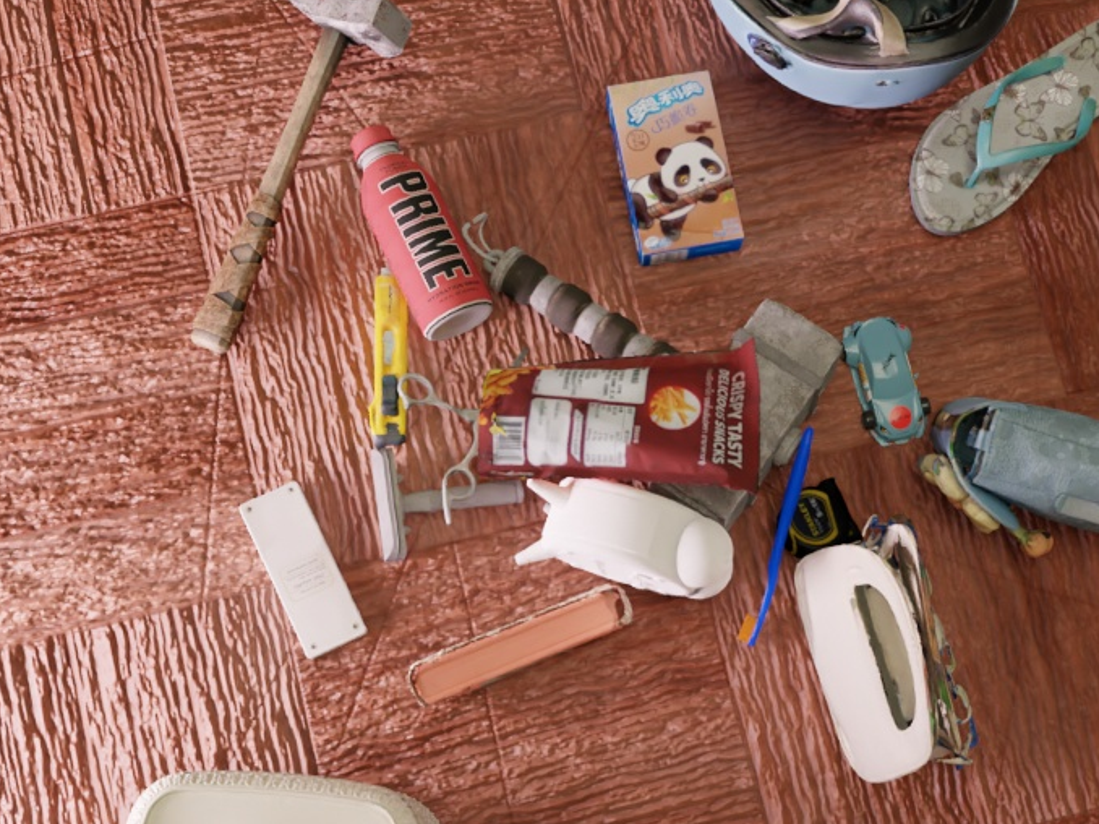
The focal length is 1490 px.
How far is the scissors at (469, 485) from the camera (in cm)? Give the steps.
Opposite edges: (418, 374), (418, 513)
True size across the line of sight ≈ 11.1 cm
Size in the image = 513 - 374 = 139 px
Distance from the camera = focal length * true size / size in the image = 1490 * 11.1 / 139 = 119.0 cm
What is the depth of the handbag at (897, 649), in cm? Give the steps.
Opposite edges: (871, 517), (951, 764)
True size across the line of sight ≈ 19.3 cm
Size in the image = sqrt((951 - 871)^2 + (764 - 517)^2) = 260 px
Distance from the camera = focal length * true size / size in the image = 1490 * 19.3 / 260 = 110.6 cm
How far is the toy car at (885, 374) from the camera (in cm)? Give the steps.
Opposite edges: (871, 317), (899, 443)
True size across the line of sight ≈ 10.6 cm
Size in the image = sqrt((899 - 871)^2 + (443 - 317)^2) = 129 px
Distance from the camera = focal length * true size / size in the image = 1490 * 10.6 / 129 = 122.4 cm
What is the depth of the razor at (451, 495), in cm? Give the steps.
Opposite edges: (374, 498), (524, 498)
True size across the line of sight ≈ 12.0 cm
Size in the image = 524 - 374 = 150 px
Distance from the camera = focal length * true size / size in the image = 1490 * 12.0 / 150 = 119.2 cm
